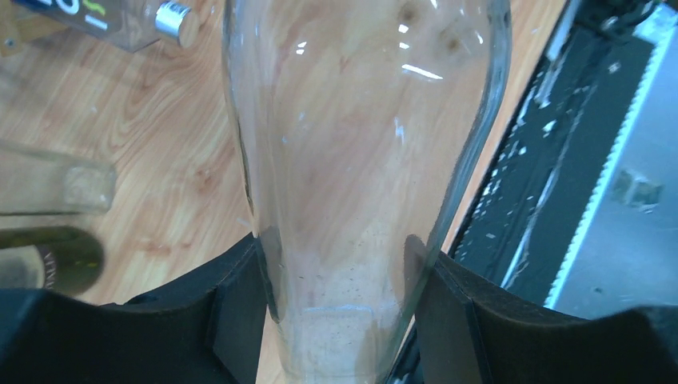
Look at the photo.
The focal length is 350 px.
Query: What's the distance from my viewpoint to the spot at 572,169, in mm? Tell me briefly.
Result: Roughly 396 mm from the viewpoint.
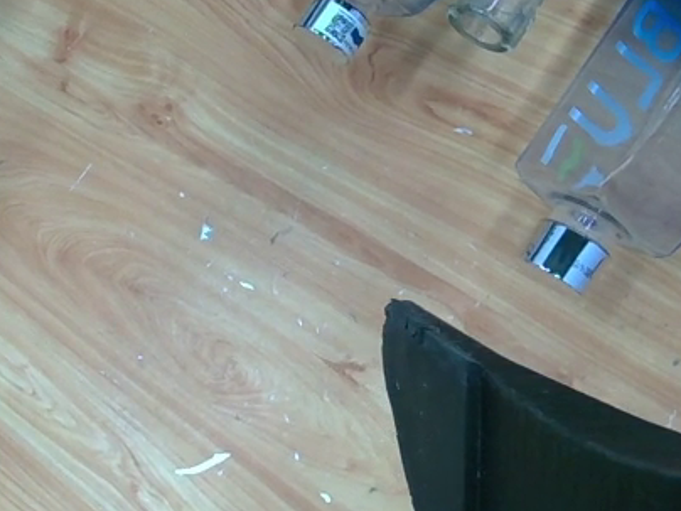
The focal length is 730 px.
Query: What's the distance from my viewpoint to the spot at 622,161, in mm? Tell me briefly.
Result: Roughly 328 mm from the viewpoint.
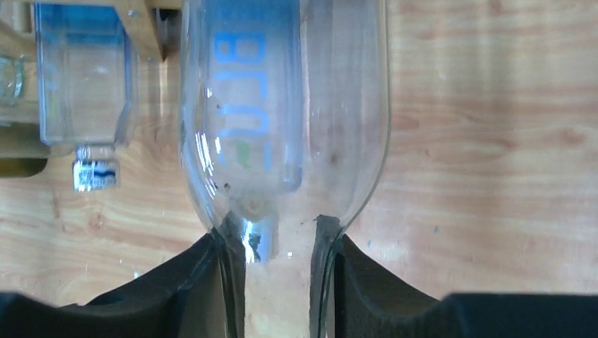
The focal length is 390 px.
Query: What's the distance from my viewpoint to the spot at 478,266, in mm? Tell me briefly.
Result: Roughly 226 mm from the viewpoint.
